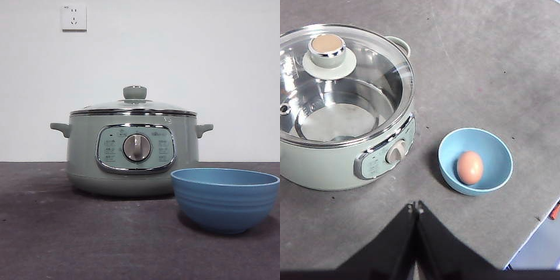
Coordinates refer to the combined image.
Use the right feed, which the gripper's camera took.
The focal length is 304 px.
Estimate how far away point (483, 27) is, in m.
0.776
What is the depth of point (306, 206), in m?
0.474
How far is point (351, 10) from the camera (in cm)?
76.4
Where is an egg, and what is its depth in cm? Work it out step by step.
Position in the image: (470, 167)
Opposite edges: (456, 168), (483, 168)
Size in pixels = 483 - 456 = 27 px
Actual size ≈ 4.2 cm
Depth = focal length × actual size / size in pixels = 304 × 4.2 / 27 = 47.3 cm
